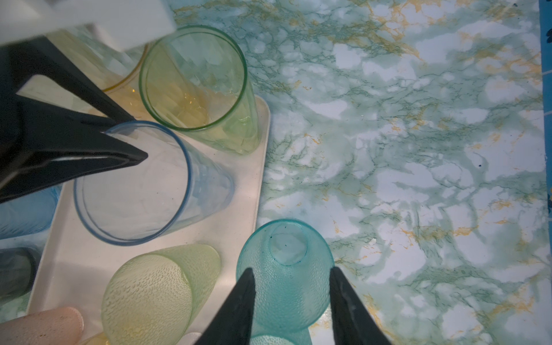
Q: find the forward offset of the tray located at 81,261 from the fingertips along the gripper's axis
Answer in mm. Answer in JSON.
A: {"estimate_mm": 114}
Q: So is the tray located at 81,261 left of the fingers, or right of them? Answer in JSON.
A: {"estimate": "left"}
